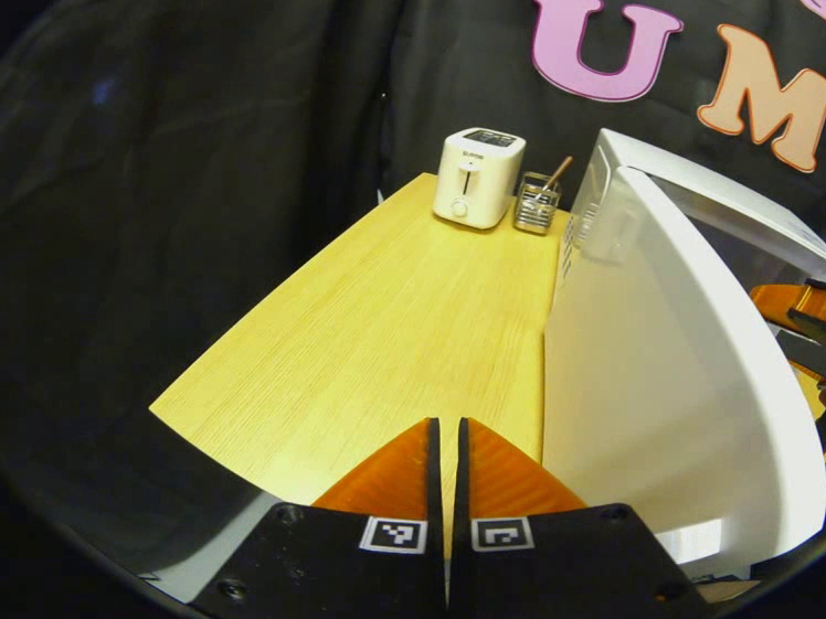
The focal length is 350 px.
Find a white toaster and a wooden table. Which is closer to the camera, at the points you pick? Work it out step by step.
White toaster: at (477, 175), depth ~ 56.0 cm
Wooden table: at (395, 333), depth ~ 38.3 cm
Compare the depths: 38.3 < 56.0
Closer to the camera: wooden table
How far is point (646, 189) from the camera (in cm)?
23.9
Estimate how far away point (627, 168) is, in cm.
28.2
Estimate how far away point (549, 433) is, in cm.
27.7
